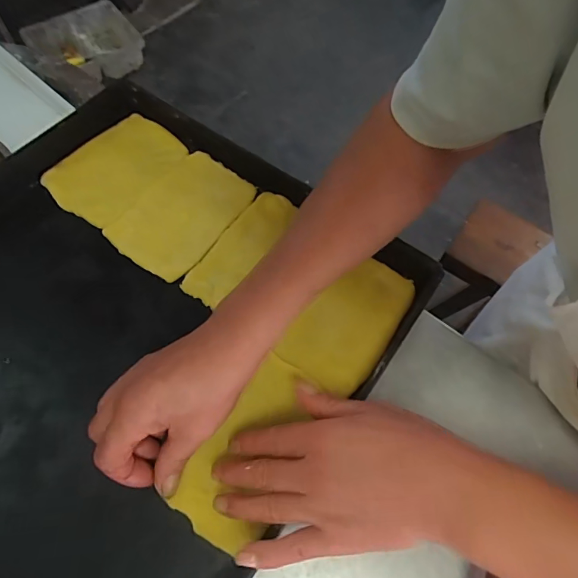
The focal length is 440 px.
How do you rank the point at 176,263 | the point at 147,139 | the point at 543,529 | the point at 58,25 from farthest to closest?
1. the point at 58,25
2. the point at 147,139
3. the point at 176,263
4. the point at 543,529

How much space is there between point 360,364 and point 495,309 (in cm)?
19.1

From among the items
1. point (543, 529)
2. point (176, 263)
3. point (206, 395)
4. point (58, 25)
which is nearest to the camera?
point (543, 529)

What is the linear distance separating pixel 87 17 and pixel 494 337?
6.157 feet

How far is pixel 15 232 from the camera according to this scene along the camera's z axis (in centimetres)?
44.8

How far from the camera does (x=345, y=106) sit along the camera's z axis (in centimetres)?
171.1

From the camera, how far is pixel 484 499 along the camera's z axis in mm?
248

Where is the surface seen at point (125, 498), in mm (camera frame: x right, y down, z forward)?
(-128, 164, 346)

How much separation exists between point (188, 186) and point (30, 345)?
220 mm

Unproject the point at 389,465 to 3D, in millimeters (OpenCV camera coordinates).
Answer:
(61, 107, 268)

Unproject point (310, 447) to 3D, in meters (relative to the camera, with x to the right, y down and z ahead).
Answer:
(0.015, 0.106, 0.296)

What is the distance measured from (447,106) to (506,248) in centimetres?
46.2

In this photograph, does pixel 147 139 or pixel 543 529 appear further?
pixel 147 139

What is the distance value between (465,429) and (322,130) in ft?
4.907

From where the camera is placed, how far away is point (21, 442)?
0.357 m

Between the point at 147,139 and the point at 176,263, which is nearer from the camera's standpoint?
the point at 176,263

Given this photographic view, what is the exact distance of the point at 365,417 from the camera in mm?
297

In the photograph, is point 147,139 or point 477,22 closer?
point 477,22

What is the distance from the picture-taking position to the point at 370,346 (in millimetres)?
412

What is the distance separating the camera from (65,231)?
45.3cm

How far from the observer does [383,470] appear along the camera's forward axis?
0.268 meters

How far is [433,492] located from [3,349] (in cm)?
37.5

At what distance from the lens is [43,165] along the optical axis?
47.7 centimetres
